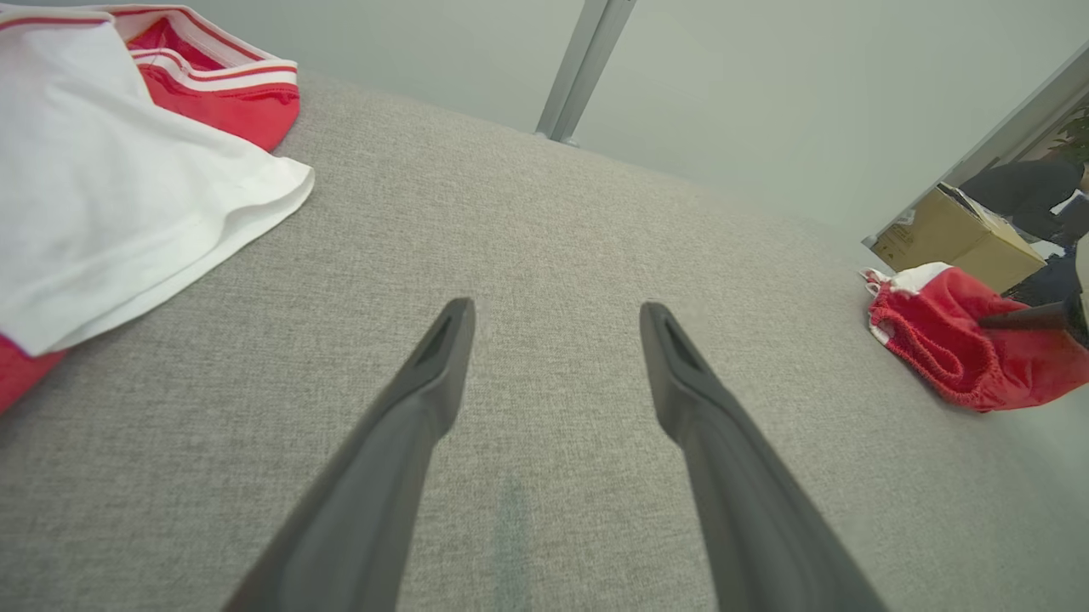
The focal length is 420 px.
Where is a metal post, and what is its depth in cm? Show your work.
Location: (584, 69)
Endpoints: (563, 55), (601, 74)
Size in the image = √((601 − 563)² + (74 − 55)²) = 42 px
Actual size ≈ 6.4 cm
Distance = focal length × actual size ÷ size in the image = 420 × 6.4 ÷ 42 = 64.0 cm
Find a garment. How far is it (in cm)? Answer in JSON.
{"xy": [961, 348], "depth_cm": 31.4}
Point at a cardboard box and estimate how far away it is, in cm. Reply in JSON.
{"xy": [953, 233], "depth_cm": 87.8}
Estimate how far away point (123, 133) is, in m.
0.153
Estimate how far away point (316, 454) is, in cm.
13.1
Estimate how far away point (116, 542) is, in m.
0.100
